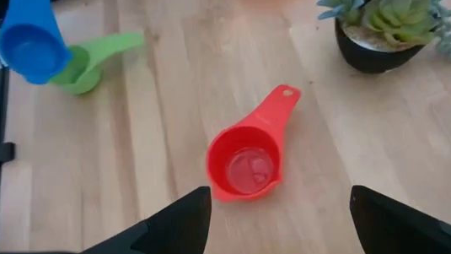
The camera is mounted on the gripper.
### Drag the plant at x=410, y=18 horizontally toward the nearest side edge of the frame. Which of its sides is at the front, left or right?
right

### I want to add a text label beside the blue cup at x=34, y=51 on its side away from the gripper. Should it go to the left or right of the blue cup?
left

### A gripper sweeps horizontally across the image from the left edge to the right edge. Which does it pass first, the plant or the blue cup?
the blue cup

